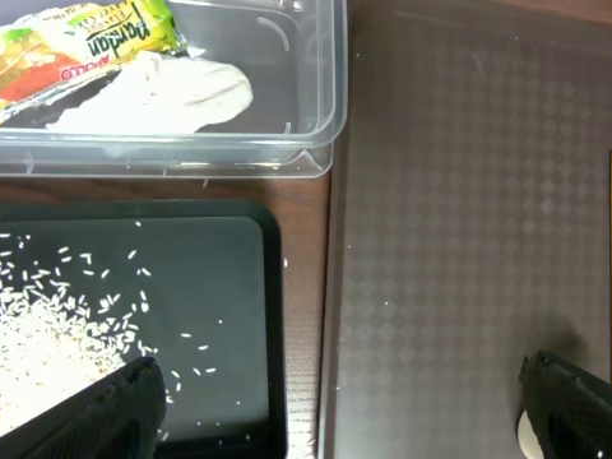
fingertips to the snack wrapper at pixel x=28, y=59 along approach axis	0.206 m.
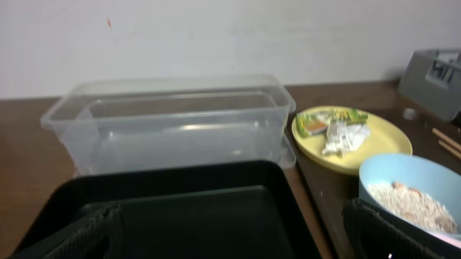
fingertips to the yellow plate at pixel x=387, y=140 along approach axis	0.280 m.
